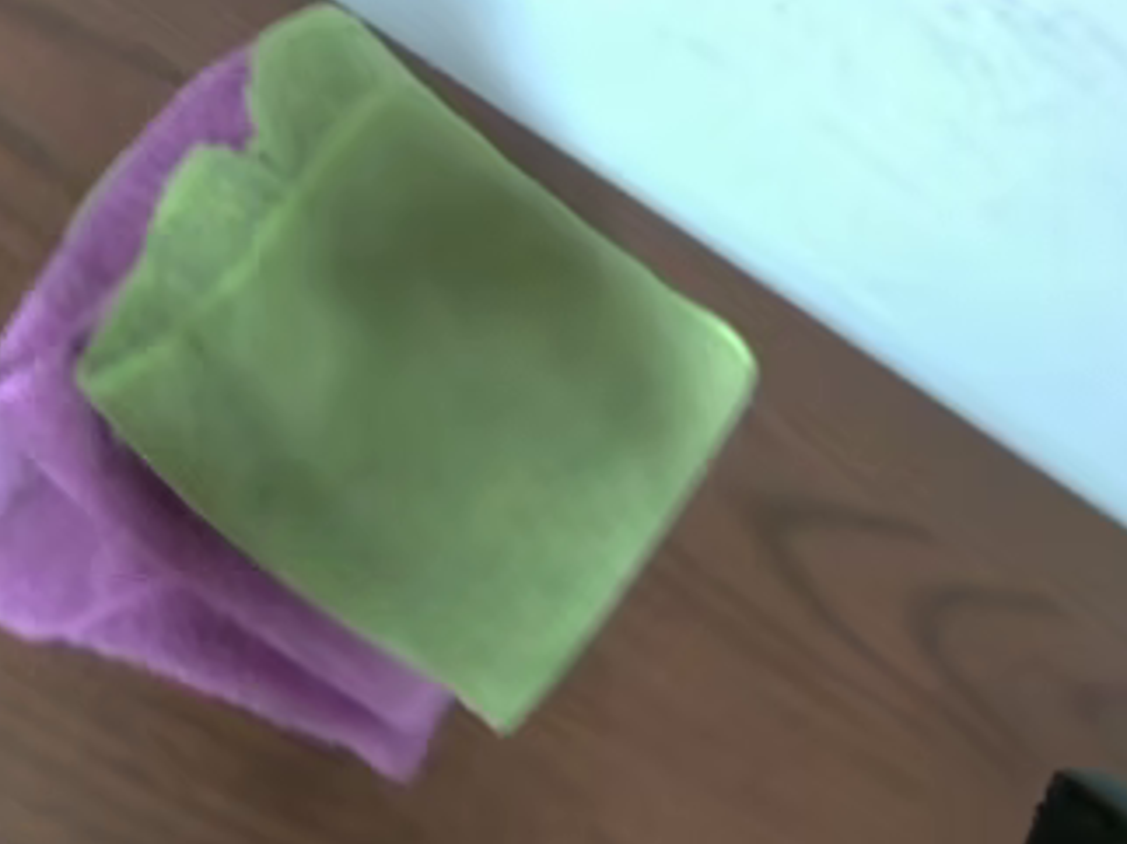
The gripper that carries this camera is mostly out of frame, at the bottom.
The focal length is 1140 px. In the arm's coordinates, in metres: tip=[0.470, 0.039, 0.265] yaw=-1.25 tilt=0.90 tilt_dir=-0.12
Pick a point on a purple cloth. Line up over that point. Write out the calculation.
Purple cloth: pixel (82, 558)
Going straight down, the gripper lands at: (36, 809)
Gap right in the picture ≈ -0.003 m
Gap up in the picture ≈ 0.062 m
Picture right, in the arm's axes = (cos(yaw), sin(yaw)) = (cos(-1.25), sin(-1.25)) = (0.315, -0.949)
Picture up, in the arm's axes = (-sin(yaw), cos(yaw)) = (0.949, 0.315)
Move = gap right × picture right + gap up × picture up = -0.003 × (0.315, -0.949) + 0.062 × (0.949, 0.315) = (0.058, 0.022) m
New position = tip + move = (0.470, 0.039) + (0.058, 0.022) = (0.528, 0.061) m
Length of the move = √(0.058² + 0.022²) = 0.062 m
Lined up to begin with (within 0.02 m)? 0.062 ≥ 0.02, so no
